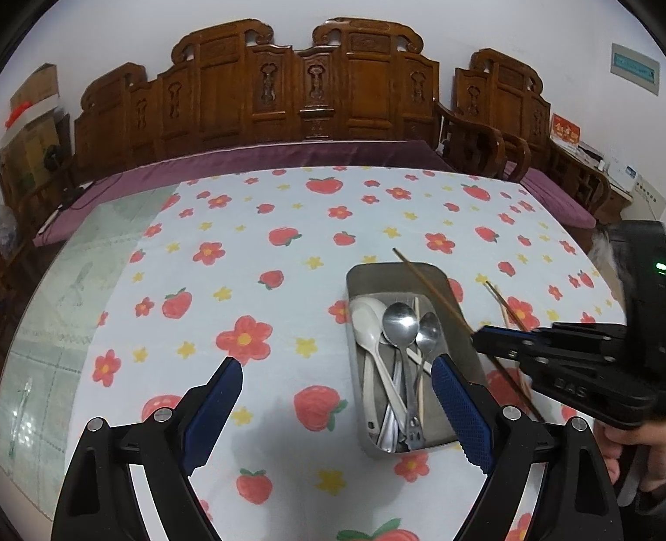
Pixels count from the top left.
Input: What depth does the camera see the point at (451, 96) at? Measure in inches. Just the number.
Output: 43.2
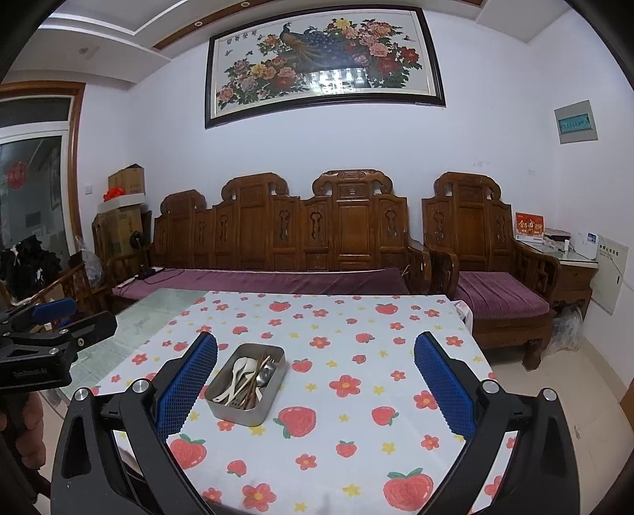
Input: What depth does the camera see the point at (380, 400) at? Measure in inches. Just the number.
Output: 17.3
